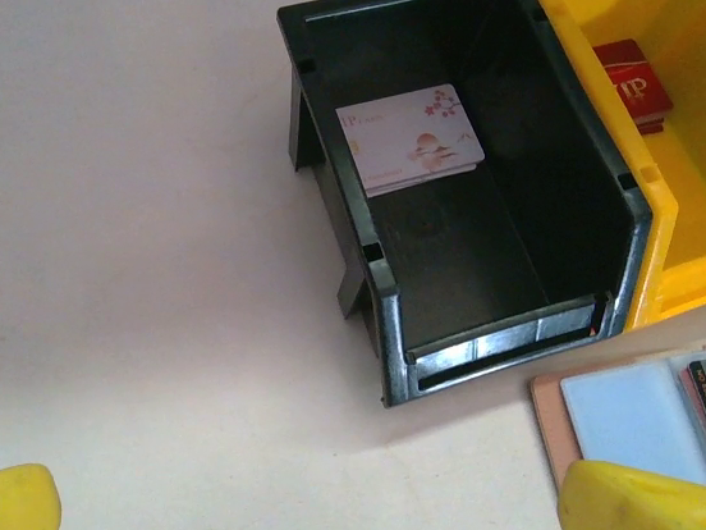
Question: Compared with the white flowered card near (411, 136), is the holder near (632, 424) on the right or the left in the picture?
Answer: Right

Question: Horizontal centring check: should the black bin near (466, 225) move left or right, with the camera held still?
Answer: Left

Question: To reach the holder near (632, 424) in this image, which way should the white flowered card near (411, 136) go vertically?
Answer: Down

Question: Should the white flowered card near (411, 136) go down or up in the frame in order to reach the black bin near (466, 225)?
Answer: Down

